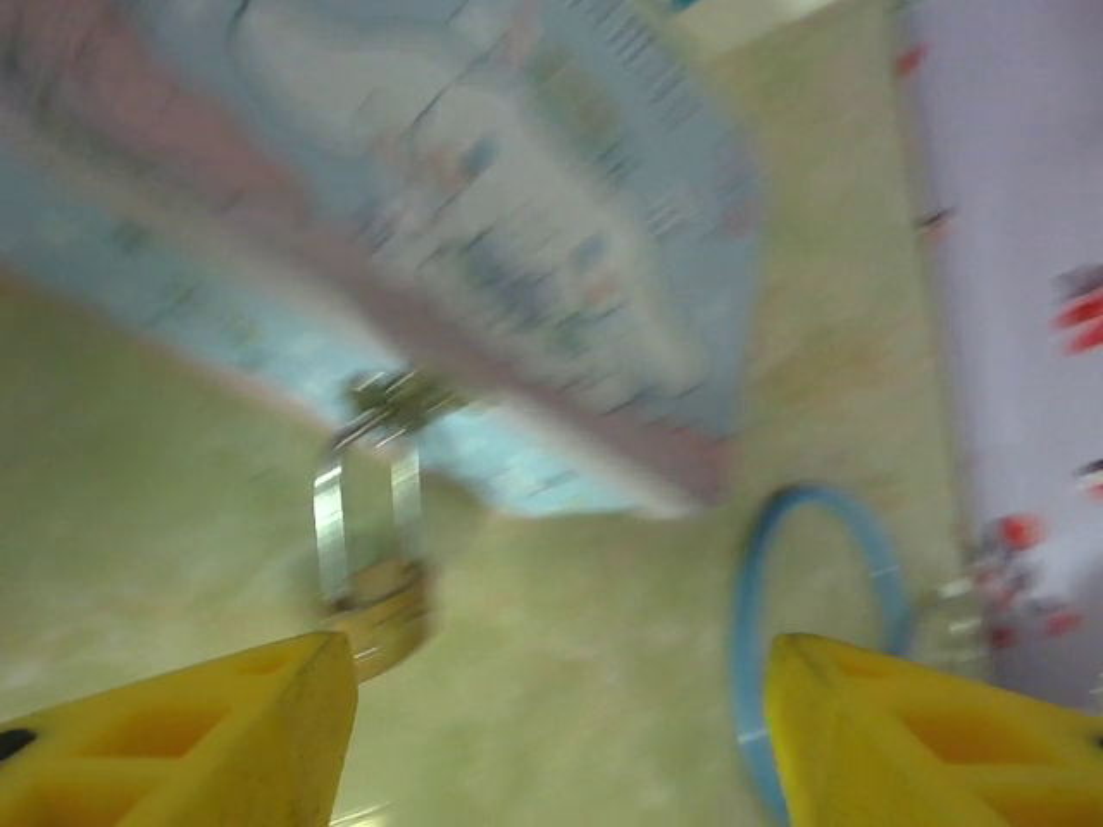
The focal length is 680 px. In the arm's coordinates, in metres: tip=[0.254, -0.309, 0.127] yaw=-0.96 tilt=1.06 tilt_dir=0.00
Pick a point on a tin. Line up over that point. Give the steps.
Tin: pixel (519, 259)
Where the gripper would land: (252, 612)
Offset right in the image: about 0.015 m
Offset up in the image: about 0.074 m
Image right, in the arm's axes = (cos(yaw), sin(yaw)) = (cos(-0.96), sin(-0.96)) = (0.574, -0.819)
Image up, in the arm's axes = (-sin(yaw), cos(yaw)) = (0.819, 0.574)
Move = offset right * image right + offset up * image up = 0.015 * (0.574, -0.819) + 0.074 * (0.819, 0.574) = (0.069, 0.030) m
New position = tip + move = (0.254, -0.309) + (0.069, 0.030) = (0.323, -0.279) m
Distance to move = sqrt(0.069^2 + 0.030^2) = 0.075 m
Lined up before the move (within 0.02 m)? 0.075 >= 0.02, so no
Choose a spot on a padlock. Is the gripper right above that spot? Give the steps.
Padlock: pixel (371, 559)
Where the gripper would land: (252, 612)
Offset right in the image: about 0.031 m
Offset up in the image: about 0.015 m
Image right, in the arm's axes = (cos(yaw), sin(yaw)) = (cos(-0.96), sin(-0.96)) = (0.574, -0.819)
Image up, in the arm's axes = (-sin(yaw), cos(yaw)) = (0.819, 0.574)
Move = offset right * image right + offset up * image up = 0.031 * (0.574, -0.819) + 0.015 * (0.819, 0.574) = (0.030, -0.017) m
New position = tip + move = (0.254, -0.309) + (0.030, -0.017) = (0.284, -0.326) m
Distance to move = sqrt(0.030^2 + (-0.017)^2) = 0.034 m
Lined up (within 0.02 m)? 0.034 >= 0.02, so no
